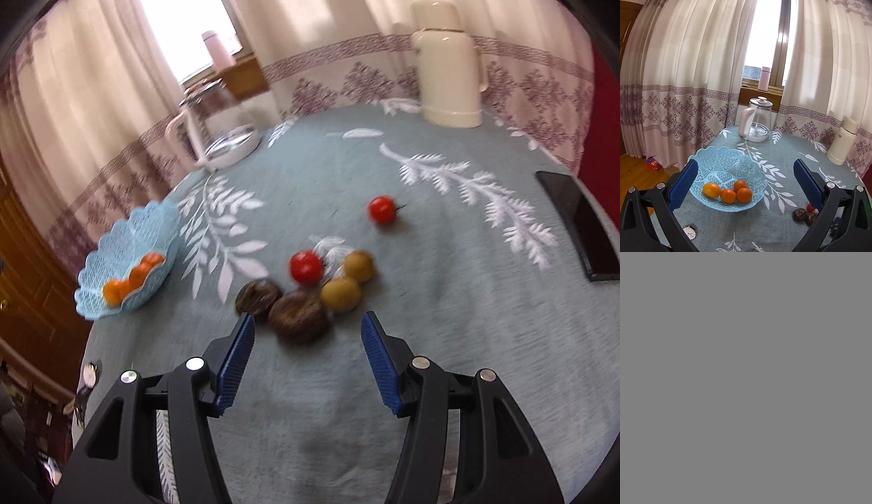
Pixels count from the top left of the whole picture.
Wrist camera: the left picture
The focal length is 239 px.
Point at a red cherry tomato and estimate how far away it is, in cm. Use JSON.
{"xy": [306, 267], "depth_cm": 19.0}
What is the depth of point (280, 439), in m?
0.119
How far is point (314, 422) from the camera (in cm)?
12.2
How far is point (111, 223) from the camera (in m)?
0.948
